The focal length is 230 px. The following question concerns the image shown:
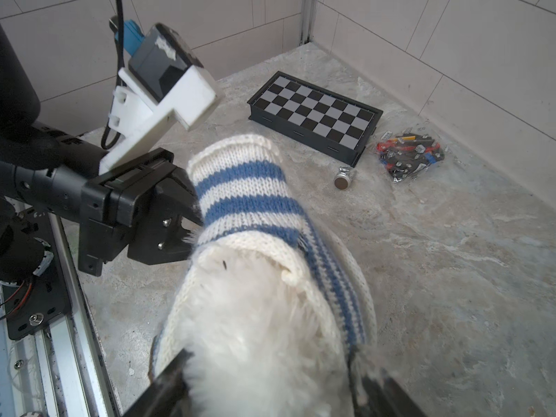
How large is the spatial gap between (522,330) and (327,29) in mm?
737

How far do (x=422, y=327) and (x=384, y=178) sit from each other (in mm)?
243

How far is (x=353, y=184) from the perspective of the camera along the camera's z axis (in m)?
0.44

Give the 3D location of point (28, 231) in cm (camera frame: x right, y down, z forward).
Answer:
(-39.9, 3.4, 35.8)

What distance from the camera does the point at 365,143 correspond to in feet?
1.47

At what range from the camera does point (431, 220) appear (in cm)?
41.0

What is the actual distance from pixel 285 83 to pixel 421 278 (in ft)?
1.45

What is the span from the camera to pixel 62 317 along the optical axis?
30.6 centimetres

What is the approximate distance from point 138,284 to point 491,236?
56.6 centimetres

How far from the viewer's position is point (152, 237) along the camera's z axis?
17.2 cm

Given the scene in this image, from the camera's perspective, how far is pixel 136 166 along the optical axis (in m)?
0.17

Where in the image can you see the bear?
(251,317)

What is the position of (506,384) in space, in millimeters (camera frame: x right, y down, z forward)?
(287, 206, 291)

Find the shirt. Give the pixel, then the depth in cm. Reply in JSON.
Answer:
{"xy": [243, 188], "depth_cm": 10.3}

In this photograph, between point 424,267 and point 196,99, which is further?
point 424,267

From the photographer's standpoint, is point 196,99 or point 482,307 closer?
point 196,99

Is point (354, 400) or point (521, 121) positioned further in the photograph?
point (521, 121)

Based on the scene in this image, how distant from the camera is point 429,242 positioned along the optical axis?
388 millimetres

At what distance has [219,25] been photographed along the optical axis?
59.4 cm
